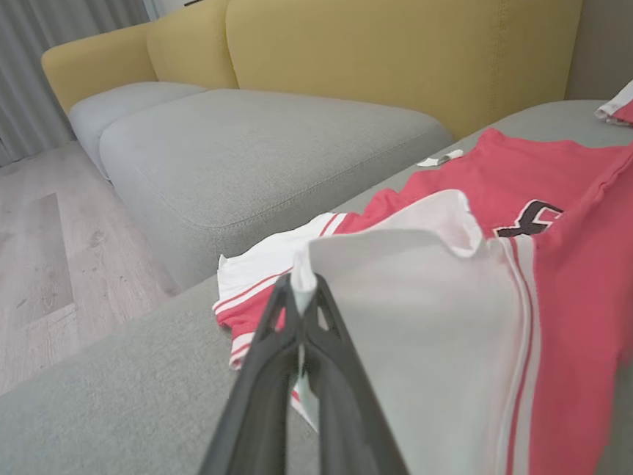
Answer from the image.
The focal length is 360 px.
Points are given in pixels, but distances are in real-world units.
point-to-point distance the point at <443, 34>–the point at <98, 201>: 1557 mm
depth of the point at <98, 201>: 1605 mm
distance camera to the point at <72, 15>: 2641 mm
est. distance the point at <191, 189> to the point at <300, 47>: 677 mm
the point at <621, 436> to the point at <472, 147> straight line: 386 mm
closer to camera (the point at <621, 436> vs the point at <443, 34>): the point at <621, 436>
